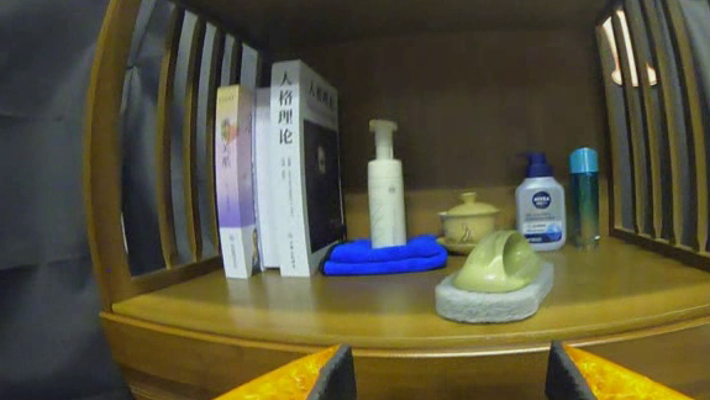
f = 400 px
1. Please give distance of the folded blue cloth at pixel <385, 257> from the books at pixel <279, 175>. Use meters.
0.151 m
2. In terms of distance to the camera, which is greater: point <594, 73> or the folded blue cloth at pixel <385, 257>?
Point <594, 73>
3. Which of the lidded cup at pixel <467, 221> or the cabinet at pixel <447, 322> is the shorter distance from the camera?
The cabinet
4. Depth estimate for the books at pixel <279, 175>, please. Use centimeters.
43.4 cm
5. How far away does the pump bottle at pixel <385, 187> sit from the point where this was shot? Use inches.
19.1 in
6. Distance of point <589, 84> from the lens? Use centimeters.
50.6 cm
